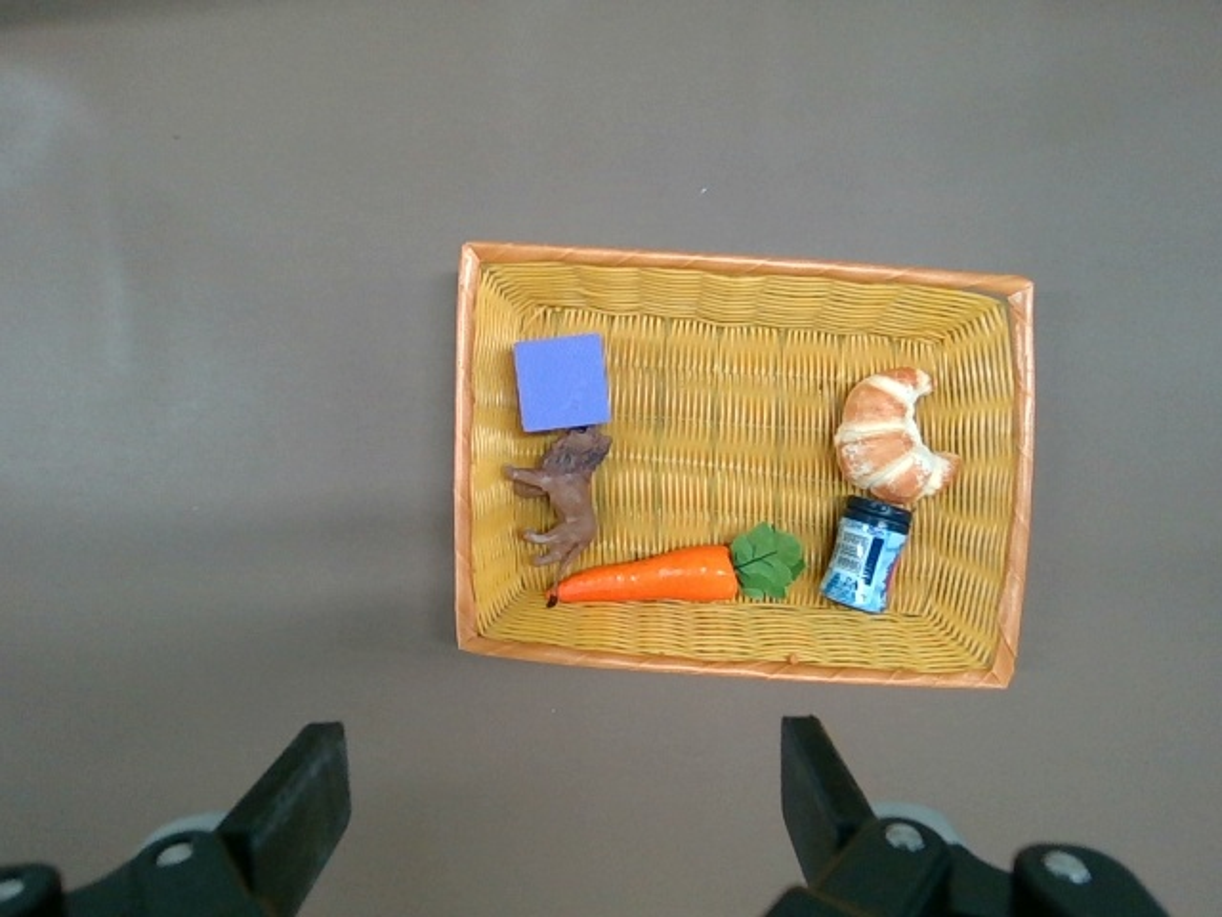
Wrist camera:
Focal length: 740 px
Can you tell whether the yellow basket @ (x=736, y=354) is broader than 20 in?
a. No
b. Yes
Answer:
a
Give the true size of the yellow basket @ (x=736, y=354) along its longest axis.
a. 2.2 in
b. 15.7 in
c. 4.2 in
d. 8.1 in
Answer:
b
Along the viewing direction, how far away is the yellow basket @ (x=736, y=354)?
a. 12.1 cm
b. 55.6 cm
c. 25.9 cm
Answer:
b
